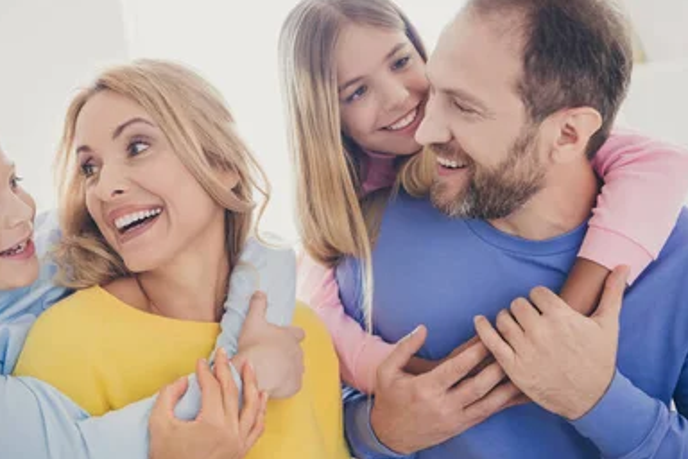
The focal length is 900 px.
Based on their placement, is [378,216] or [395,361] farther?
[378,216]

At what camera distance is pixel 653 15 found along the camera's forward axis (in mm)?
4226

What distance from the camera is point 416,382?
4.19ft

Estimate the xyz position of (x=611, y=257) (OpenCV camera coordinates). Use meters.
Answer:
(0.38, 0.04, 1.29)

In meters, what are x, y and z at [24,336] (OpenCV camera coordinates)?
(-0.44, 0.15, 1.22)

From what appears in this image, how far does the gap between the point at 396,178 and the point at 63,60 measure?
9.56 feet

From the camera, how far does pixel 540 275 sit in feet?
4.60

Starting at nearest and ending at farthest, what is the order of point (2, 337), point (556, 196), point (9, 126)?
point (2, 337)
point (556, 196)
point (9, 126)

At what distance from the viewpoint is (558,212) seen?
142 centimetres

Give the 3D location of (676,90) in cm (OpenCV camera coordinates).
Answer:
(153, -64, 421)

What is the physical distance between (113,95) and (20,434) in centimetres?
50

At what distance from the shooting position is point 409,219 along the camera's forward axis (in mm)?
1513

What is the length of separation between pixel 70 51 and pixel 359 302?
3.02 meters

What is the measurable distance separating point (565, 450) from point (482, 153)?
47 centimetres

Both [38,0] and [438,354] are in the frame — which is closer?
[438,354]

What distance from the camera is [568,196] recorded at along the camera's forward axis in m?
1.43

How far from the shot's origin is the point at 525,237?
1.44 metres

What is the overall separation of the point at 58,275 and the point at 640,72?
10.7 feet

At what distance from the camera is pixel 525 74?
1327 millimetres

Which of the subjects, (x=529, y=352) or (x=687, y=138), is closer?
(x=529, y=352)

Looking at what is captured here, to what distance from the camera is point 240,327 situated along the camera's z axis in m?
1.25

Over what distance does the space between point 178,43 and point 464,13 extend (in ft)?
10.6

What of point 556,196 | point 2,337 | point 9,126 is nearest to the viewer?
point 2,337
